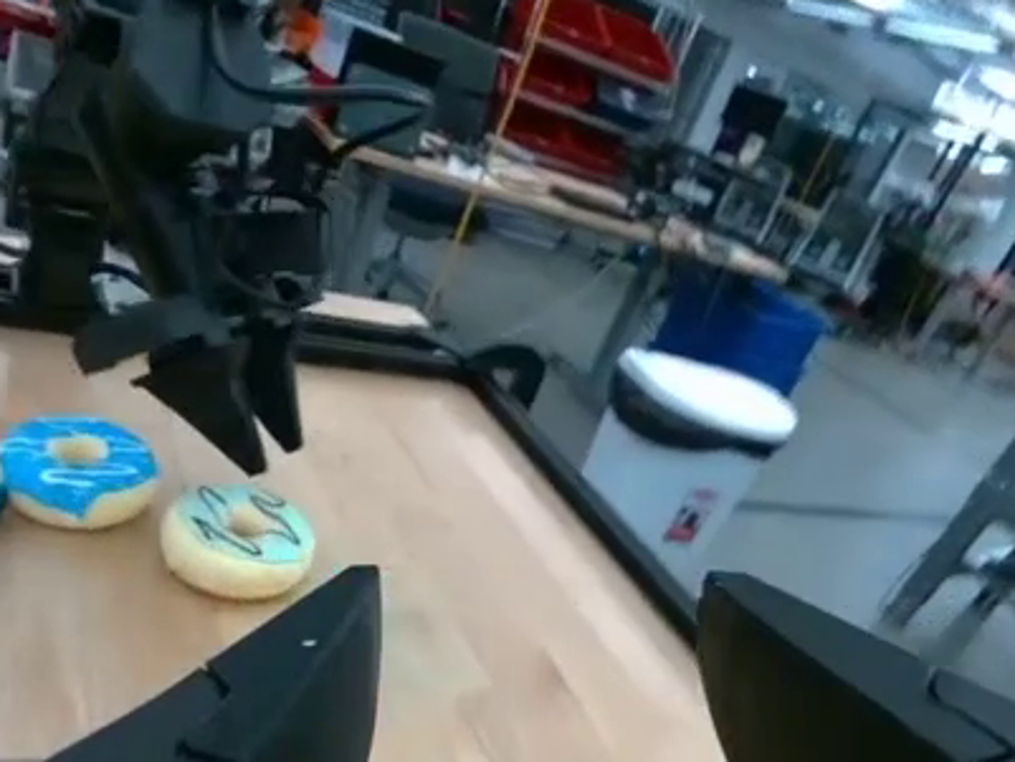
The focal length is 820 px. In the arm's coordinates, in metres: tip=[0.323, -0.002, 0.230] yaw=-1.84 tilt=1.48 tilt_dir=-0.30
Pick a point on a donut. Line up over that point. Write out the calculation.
Donut: pixel (74, 462)
Going straight down, the gripper lands: below the picture
Gap right in the picture ≈ -0.174 m
Gap up in the picture ≈ 0.307 m
Picture right, in the arm's axes = (cos(yaw), sin(yaw)) = (cos(-1.84), sin(-1.84)) = (-0.266, -0.964)
Picture up, in the arm's axes = (-sin(yaw), cos(yaw)) = (0.964, -0.266)
Move = gap right × picture right + gap up × picture up = -0.174 × (-0.266, -0.964) + 0.307 × (0.964, -0.266) = (0.342, 0.086) m
New position = tip + move = (0.323, -0.002) + (0.342, 0.086) = (0.665, 0.084) m
Length of the move = √(0.342² + 0.086²) = 0.353 m
Lined up already (within 0.02 m)? 0.353 ≥ 0.02, so no
